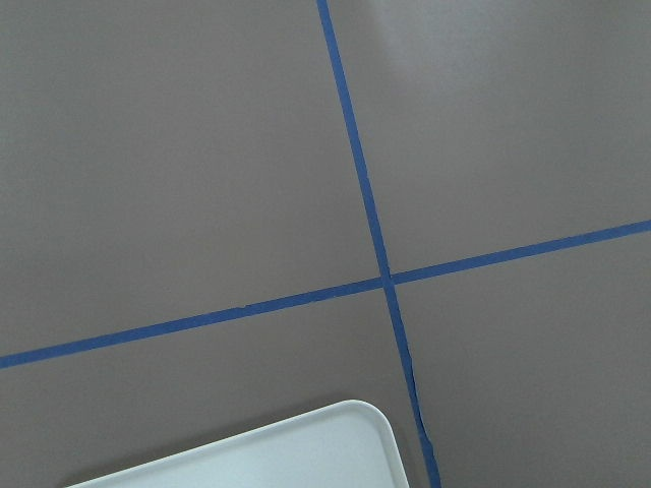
What's the as-the-crow-flies distance from the surface at x=128, y=313 to the surface at x=452, y=351? Answer in a sentence. That's roughly 290mm.
In three-dimensional space, how far apart are the surface at x=328, y=153 and the surface at x=3, y=164? Tell me briefly. About 302mm.
Based on this photo, what's the distance between the surface at x=360, y=328 and the surface at x=278, y=138? Tell me briefly. Roughly 195mm in a straight line.
Say the depth of the surface at x=612, y=201. Answer in a sentence. It's about 456mm away.
What's the range from the camera to the surface at x=360, y=328? Tell me briefly. 425mm, roughly.
How far is the surface at x=128, y=313 from me, looking through this camera? Answer in a sentence. It's about 418mm away.
How much distance separates the camera from the surface at x=3, y=164? Tell me briefly. 437mm, roughly.
The surface at x=452, y=351: less than 700mm from camera? Yes or no? Yes
